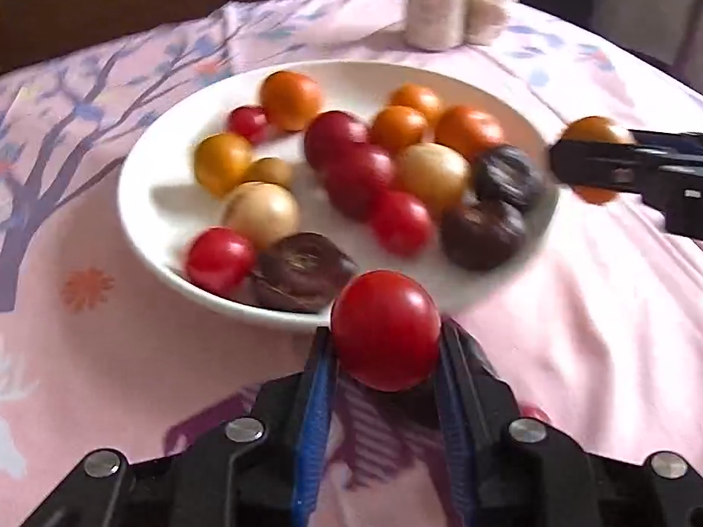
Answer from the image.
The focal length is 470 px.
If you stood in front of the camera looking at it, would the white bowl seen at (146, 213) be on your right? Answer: Yes
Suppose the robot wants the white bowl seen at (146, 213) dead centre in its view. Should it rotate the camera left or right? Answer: Left
